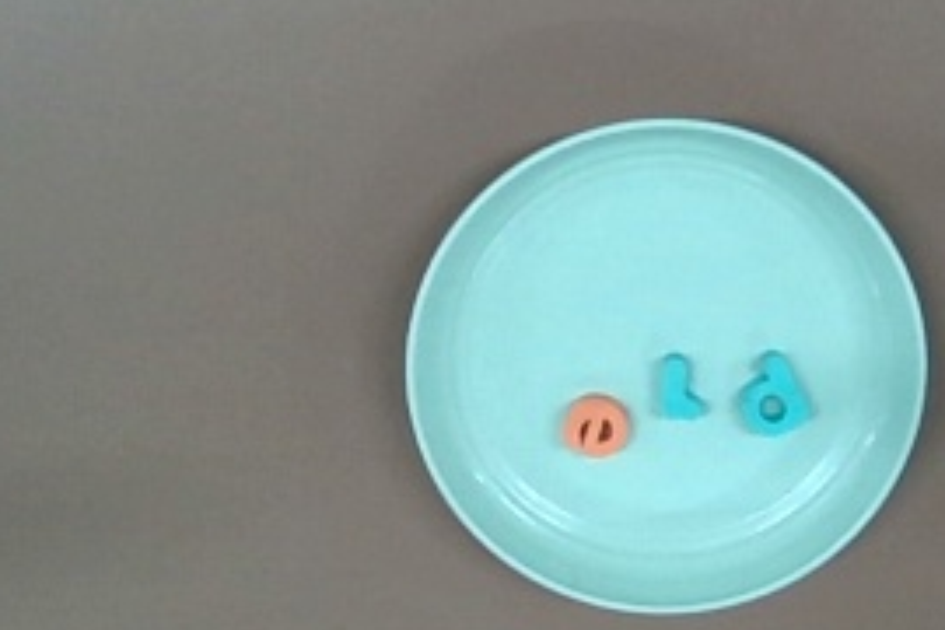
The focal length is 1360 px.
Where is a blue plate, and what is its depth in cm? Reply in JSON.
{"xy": [670, 267], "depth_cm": 52.7}
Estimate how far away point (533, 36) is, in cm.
50.8
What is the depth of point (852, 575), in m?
0.566
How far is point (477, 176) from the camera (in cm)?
52.2
